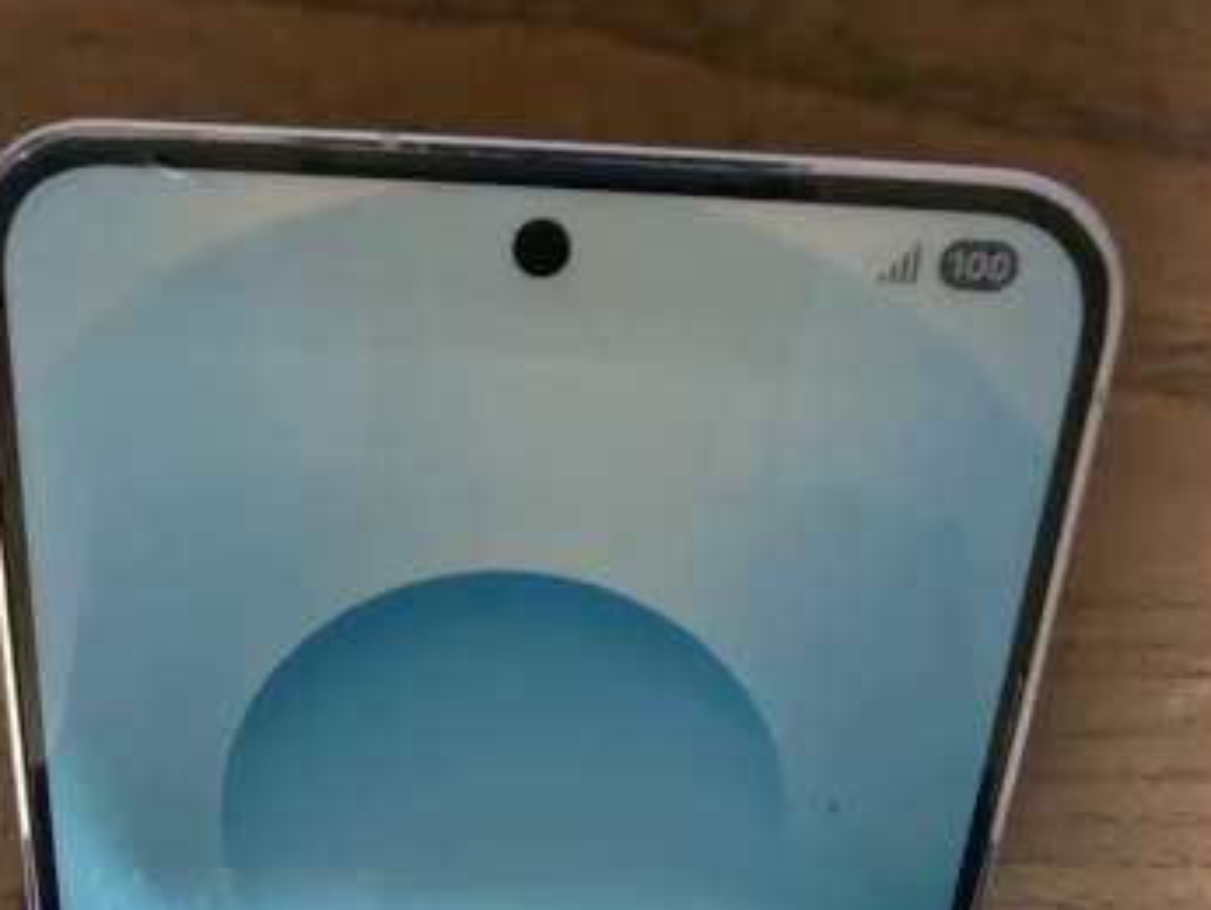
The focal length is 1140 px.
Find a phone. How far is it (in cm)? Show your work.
Location: (533, 449)
Opposite edges: (12, 677), (1037, 677)
Apparent size = 1037 - 12 = 1025 px
Actual size ≈ 7.0 cm
Depth = focal length × actual size / apparent size = 1140 × 7.0 / 1025 = 7.8 cm
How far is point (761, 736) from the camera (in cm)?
7.8
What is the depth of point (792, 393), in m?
0.071
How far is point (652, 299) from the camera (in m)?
0.069
